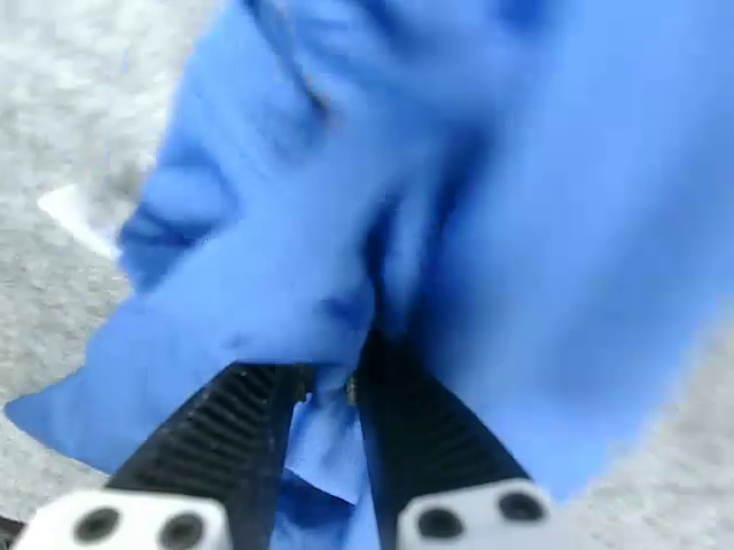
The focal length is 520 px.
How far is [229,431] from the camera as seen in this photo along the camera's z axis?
0.313 ft

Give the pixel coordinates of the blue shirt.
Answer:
[516,230]

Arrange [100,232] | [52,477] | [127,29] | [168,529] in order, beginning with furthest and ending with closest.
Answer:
[52,477]
[100,232]
[127,29]
[168,529]

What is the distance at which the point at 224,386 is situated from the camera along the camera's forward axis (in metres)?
0.106

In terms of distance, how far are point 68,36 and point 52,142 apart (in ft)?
0.089

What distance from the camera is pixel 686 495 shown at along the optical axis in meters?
0.191

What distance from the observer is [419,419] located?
0.101 meters

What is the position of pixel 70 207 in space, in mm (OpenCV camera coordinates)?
(-75, -16, 136)

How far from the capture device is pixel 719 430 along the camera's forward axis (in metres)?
0.169

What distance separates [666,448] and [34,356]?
0.211m

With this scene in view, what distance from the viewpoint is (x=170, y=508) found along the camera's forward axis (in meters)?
0.075

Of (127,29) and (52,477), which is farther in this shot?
(52,477)

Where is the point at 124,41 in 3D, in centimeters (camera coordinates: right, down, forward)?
(-5.0, -4.8, 11.1)

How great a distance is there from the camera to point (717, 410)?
164mm

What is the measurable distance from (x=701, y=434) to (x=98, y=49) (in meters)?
0.205

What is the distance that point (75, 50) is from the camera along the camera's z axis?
0.369 feet

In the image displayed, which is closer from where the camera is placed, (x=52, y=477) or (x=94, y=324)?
(x=94, y=324)

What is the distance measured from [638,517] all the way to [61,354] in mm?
216
